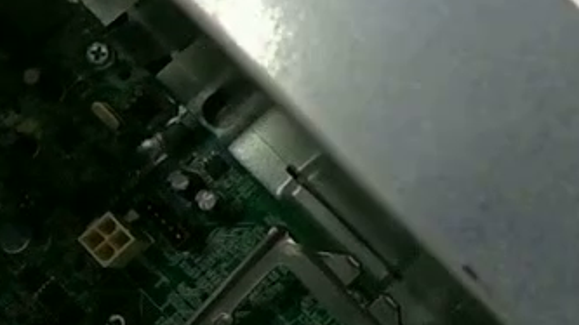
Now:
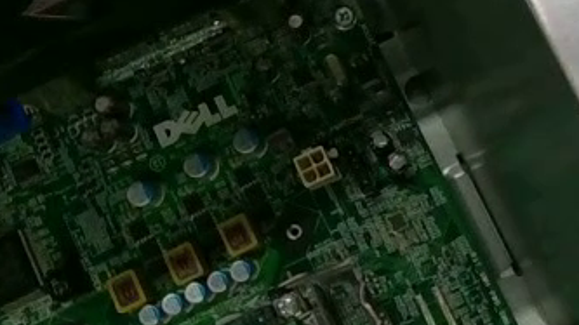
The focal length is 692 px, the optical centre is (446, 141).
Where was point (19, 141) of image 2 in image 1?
out of view
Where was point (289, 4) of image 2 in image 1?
[19, 58]
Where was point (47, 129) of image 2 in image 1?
out of view
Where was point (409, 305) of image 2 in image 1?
out of view
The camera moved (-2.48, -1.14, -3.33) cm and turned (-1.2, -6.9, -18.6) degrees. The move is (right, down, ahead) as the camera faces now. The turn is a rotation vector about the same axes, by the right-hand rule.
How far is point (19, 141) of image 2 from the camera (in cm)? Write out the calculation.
Same point in image 1: out of view, so can't triangulate
Depth by eye ≈ 21.7 cm
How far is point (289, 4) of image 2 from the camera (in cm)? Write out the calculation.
Same point in image 1: (19, 58)
Lens distortion: small
With the camera's turn undone = (19, 58) rotated by (1.2, 6.9, 18.6) degrees = (171, -63)
Shift in x = 171 - 289 = -118 px
Pixels from centre = 171 - 446 = -275 px
Depth = (focal length · move right - pixels from centre · move ahead) / shift = (692 · (-2.48) - (-275) · (-3.33)) / (-118) = (-1716.16 - 915.75) / (-118) = -2631.91 / (-118) = 22.3 cm
